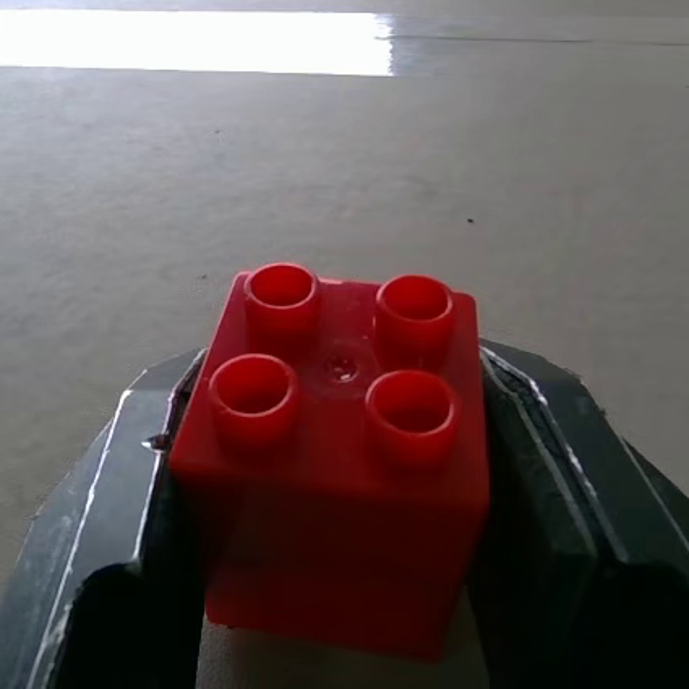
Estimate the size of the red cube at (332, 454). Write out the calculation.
Physical span ≈ 4.5 cm
Edges: (306, 638), (357, 282)
Span in pixels = sqrt((357 - 306)^2 + (638 - 282)^2) = 360 px
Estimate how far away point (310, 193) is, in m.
0.162
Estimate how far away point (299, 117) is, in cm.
19.2
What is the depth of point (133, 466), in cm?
6.6
